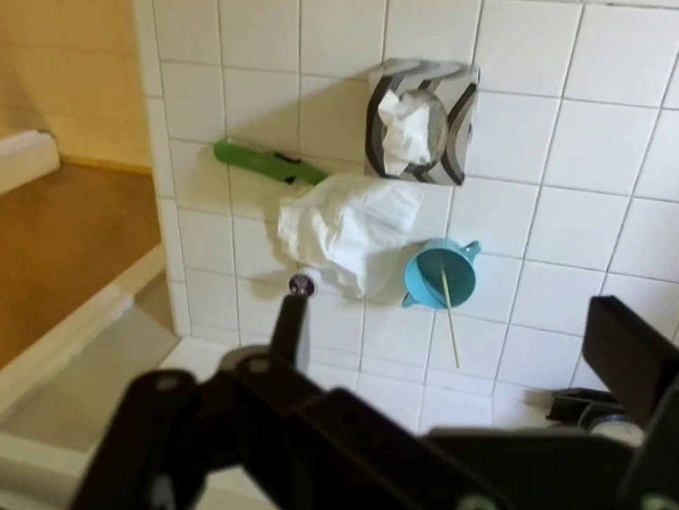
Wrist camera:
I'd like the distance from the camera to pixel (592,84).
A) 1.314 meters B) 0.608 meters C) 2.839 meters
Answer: B
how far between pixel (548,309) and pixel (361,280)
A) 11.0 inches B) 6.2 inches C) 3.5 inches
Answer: A
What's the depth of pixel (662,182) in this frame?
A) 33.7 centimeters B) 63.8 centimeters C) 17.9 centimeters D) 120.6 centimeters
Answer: B
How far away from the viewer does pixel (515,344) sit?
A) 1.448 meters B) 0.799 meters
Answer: B
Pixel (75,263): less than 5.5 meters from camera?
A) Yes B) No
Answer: A
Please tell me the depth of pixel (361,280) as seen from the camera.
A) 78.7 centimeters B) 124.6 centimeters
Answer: A
